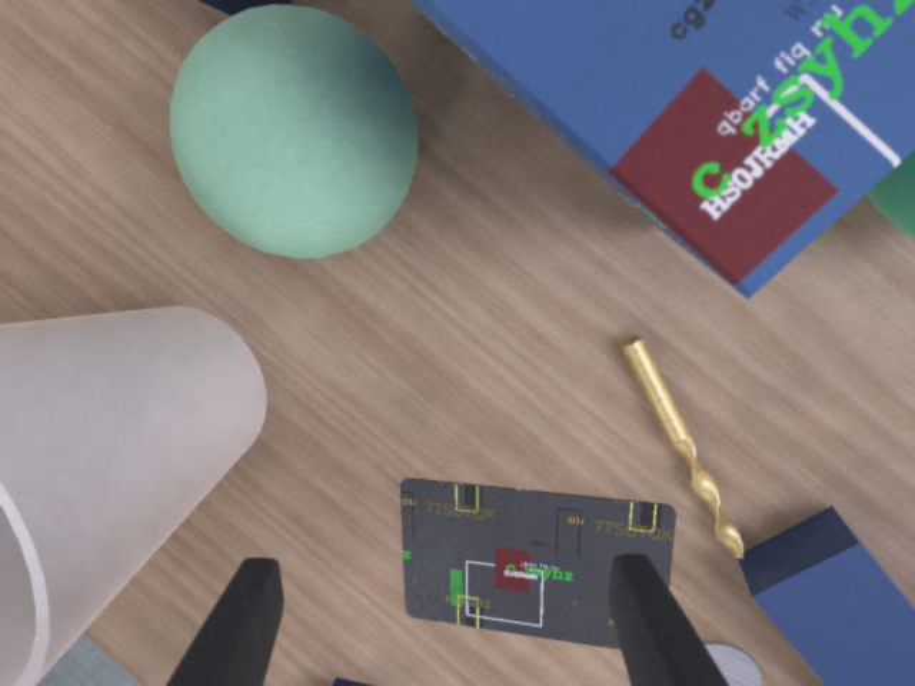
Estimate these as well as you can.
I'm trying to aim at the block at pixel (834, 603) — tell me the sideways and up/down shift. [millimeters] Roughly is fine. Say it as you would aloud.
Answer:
one hundred millimetres to the right; thirty-nine millimetres down
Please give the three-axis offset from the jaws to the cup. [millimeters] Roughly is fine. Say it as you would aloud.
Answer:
seventy-one millimetres to the left; twelve millimetres up; twenty-two millimetres forward
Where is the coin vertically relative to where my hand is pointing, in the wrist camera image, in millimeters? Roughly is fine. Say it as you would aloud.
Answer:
seventy-nine millimetres down
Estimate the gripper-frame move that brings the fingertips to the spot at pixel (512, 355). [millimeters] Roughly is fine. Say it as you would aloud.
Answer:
twenty millimetres to the right; twelve millimetres up; seventy-six millimetres forward
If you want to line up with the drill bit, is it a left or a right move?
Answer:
right
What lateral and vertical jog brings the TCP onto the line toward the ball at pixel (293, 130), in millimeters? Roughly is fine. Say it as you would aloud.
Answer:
twenty-nine millimetres to the left; seventy-six millimetres up
